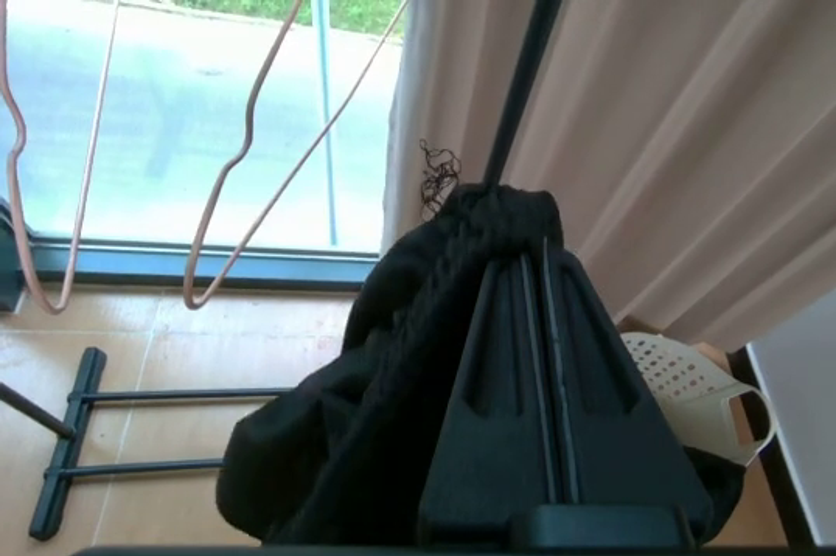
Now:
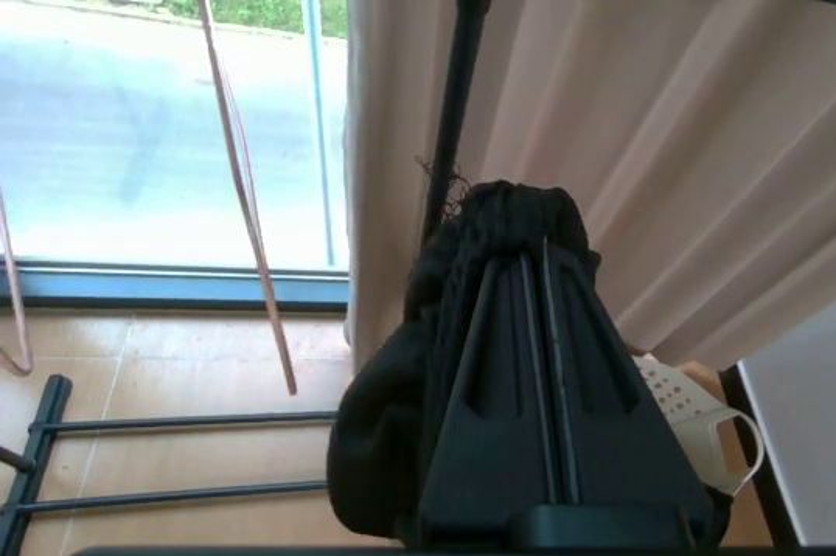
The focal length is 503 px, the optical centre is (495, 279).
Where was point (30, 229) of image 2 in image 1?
[62, 207]
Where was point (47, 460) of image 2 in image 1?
[85, 428]
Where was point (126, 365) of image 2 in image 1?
[157, 340]
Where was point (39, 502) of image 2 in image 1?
[79, 467]
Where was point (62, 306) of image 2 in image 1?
[93, 282]
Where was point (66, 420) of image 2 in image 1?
[102, 390]
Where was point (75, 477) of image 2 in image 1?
[112, 444]
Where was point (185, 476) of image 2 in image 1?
[217, 445]
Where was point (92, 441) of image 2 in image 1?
[127, 411]
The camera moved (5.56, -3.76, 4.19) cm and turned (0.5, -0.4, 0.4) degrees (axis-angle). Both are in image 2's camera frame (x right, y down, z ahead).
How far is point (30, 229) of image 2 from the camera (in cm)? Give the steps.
In image 1: (62, 207)
Lens distortion: too large to triangulate
Estimated depth ≈ 115.9 cm
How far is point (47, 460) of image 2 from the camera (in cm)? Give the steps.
In image 1: (85, 428)
Lens distortion: too large to triangulate
Estimated depth ≈ 99.2 cm
